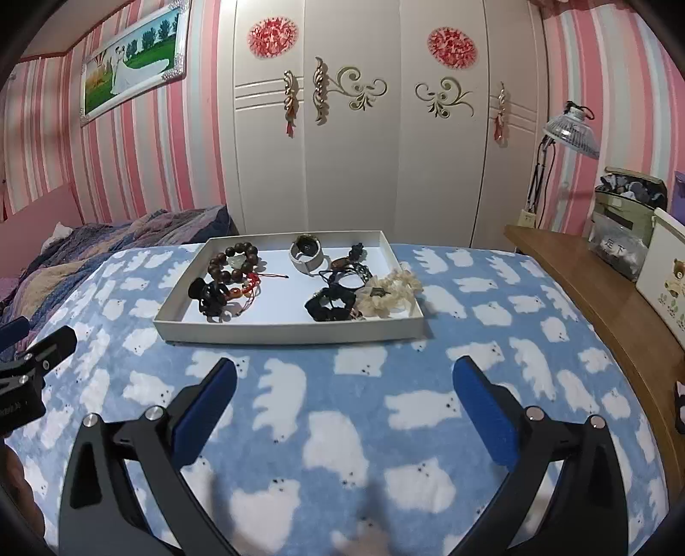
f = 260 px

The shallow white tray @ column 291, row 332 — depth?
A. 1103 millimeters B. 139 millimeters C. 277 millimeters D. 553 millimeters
C
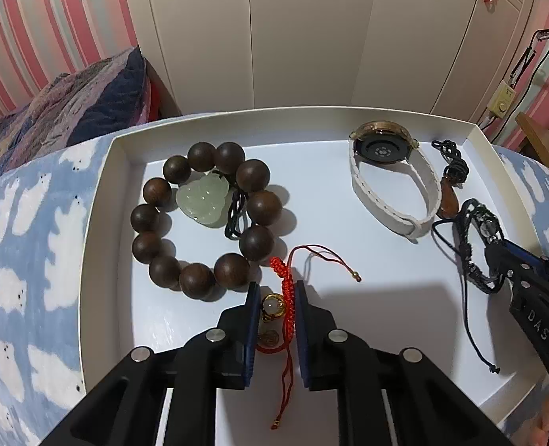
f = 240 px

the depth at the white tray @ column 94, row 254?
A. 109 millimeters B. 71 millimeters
A
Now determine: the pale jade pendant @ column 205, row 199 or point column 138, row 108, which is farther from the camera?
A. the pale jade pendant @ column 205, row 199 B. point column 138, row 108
B
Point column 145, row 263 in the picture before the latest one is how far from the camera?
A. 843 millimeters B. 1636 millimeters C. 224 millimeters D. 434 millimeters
D
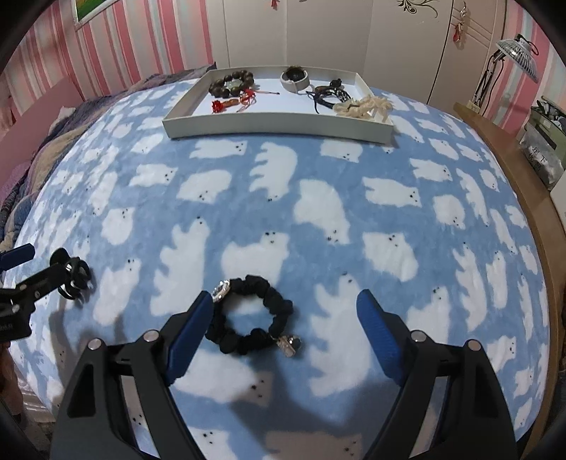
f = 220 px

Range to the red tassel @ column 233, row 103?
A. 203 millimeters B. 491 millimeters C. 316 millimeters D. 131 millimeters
C
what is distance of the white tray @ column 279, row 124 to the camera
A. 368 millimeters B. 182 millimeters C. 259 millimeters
C
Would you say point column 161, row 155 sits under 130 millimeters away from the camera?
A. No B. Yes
A
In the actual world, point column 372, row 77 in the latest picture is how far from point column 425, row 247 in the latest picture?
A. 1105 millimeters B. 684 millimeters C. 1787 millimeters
A
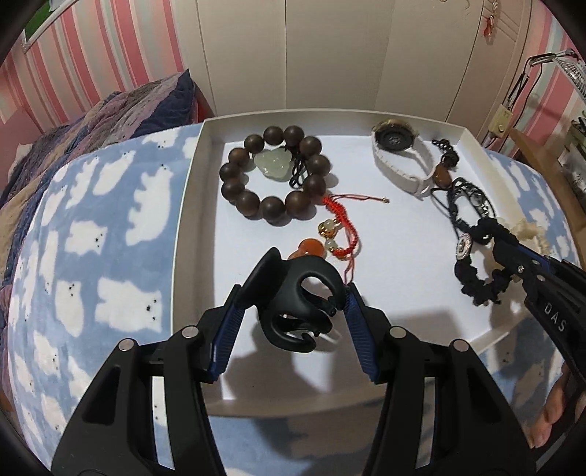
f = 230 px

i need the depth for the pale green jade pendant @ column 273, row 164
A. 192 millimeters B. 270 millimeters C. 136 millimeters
A
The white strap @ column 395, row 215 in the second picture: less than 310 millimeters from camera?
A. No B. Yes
B
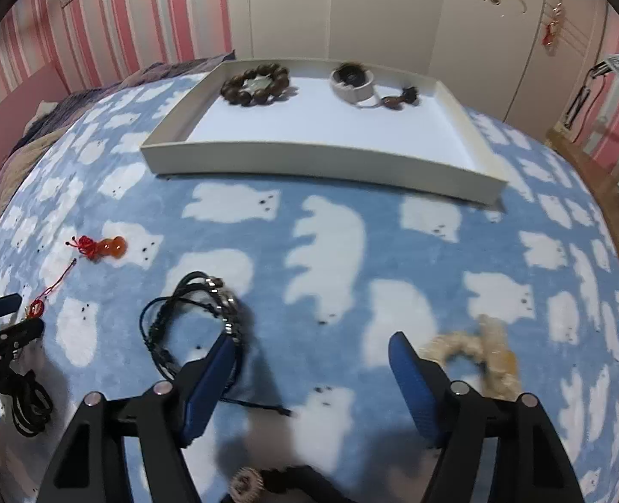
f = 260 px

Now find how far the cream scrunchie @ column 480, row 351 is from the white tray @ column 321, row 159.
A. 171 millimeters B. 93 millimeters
A
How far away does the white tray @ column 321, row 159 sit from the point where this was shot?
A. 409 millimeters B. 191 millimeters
B
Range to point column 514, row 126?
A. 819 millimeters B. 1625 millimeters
A
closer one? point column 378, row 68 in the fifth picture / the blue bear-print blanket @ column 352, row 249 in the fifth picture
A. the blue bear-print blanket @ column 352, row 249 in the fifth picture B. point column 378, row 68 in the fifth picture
A
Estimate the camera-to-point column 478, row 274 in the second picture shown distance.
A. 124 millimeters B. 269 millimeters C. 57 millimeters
A
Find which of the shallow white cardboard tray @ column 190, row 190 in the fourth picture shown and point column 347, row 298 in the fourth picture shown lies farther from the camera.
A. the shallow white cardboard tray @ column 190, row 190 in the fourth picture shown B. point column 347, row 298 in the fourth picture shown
A
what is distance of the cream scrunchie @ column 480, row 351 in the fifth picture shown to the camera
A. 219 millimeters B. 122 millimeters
B
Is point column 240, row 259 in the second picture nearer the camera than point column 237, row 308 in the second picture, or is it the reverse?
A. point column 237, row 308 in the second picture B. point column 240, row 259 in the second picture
A
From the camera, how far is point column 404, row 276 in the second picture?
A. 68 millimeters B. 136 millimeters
B
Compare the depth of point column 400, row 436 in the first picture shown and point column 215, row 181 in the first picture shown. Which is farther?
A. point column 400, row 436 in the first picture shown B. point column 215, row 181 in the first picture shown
B
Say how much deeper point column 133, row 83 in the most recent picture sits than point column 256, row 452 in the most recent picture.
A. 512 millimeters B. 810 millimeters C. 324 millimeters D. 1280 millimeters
B
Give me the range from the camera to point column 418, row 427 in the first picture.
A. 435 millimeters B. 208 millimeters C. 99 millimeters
B
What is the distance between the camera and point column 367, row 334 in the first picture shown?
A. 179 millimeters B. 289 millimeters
B
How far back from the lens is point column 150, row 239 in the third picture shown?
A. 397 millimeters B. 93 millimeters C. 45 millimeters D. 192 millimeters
D
